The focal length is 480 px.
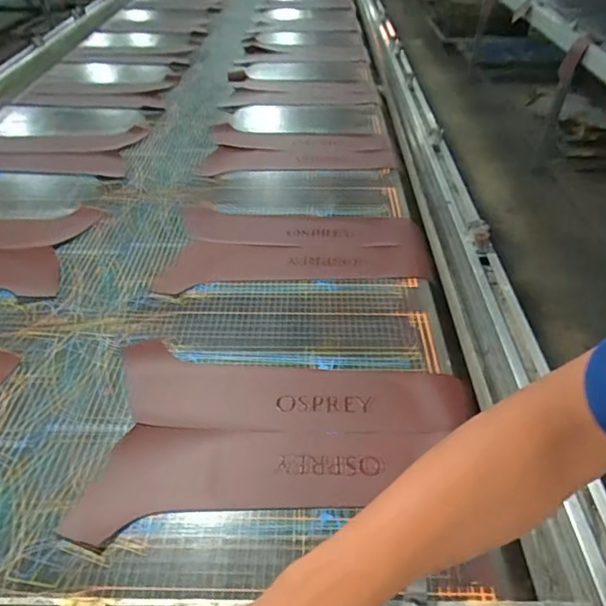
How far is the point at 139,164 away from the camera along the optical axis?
1093 millimetres

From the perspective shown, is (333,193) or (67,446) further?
(333,193)

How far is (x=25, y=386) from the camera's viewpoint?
65.4cm

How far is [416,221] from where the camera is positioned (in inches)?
37.88

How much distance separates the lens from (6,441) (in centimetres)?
59.4

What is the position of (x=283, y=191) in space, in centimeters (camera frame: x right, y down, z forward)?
(-4.2, -24.0, 102.2)

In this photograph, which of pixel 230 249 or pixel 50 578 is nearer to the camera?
pixel 50 578

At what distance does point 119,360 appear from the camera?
2.222ft

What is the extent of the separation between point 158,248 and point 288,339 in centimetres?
33.1

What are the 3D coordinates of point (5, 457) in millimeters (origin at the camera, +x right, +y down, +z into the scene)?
(-362, 188, 579)

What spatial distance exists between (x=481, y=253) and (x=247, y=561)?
62.5cm

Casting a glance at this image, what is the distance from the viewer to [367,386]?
64.3 centimetres

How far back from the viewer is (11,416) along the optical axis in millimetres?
620

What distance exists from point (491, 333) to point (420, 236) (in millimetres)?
284

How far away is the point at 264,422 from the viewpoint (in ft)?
1.993

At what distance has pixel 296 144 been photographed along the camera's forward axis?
1208mm

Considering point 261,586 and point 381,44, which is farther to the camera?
point 381,44

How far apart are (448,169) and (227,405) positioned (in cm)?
78.2

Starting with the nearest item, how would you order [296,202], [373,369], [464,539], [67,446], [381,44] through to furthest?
[464,539], [67,446], [373,369], [296,202], [381,44]

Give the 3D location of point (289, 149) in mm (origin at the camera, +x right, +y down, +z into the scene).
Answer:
(-33, -384, 1189)

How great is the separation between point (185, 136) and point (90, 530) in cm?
98.9

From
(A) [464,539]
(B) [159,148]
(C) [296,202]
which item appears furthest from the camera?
(B) [159,148]

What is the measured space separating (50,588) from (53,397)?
0.245 metres
